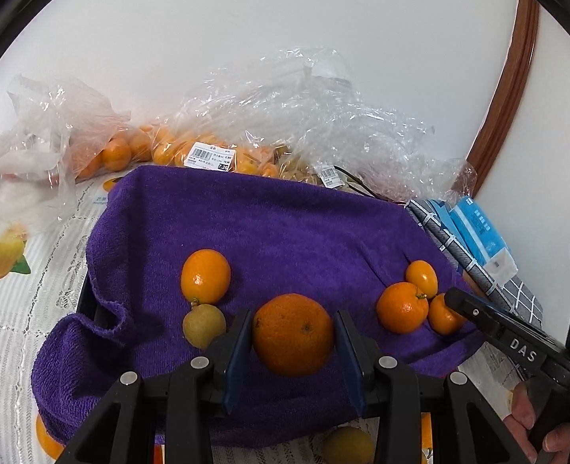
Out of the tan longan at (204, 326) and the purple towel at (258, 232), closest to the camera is the tan longan.
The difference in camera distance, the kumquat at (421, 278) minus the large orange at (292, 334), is 4.3 inches.
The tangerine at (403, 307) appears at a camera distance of 6.2 inches.
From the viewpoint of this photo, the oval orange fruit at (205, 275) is 5.3 inches away.
